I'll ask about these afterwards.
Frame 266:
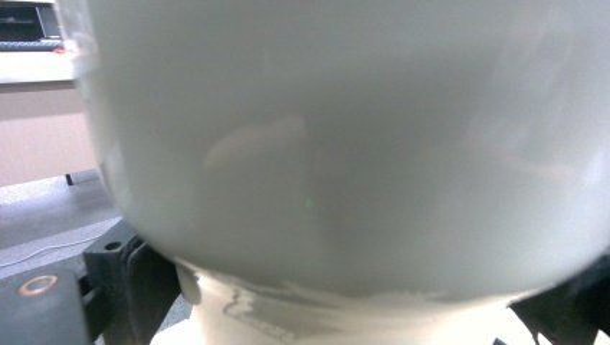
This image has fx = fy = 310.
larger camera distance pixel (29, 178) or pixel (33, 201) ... Pixel (33, 201)
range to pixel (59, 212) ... 60.7 in
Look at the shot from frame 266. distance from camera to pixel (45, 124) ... 43.9 in
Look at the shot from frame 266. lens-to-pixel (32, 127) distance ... 43.2 in
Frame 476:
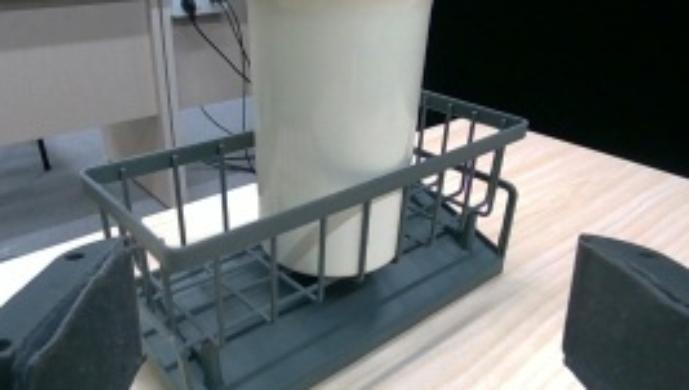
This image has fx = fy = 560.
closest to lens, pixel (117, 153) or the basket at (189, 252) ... The basket at (189, 252)
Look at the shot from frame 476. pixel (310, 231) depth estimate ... 10.7 in
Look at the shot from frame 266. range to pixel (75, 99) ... 44.8 in
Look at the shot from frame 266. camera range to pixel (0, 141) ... 42.0 in
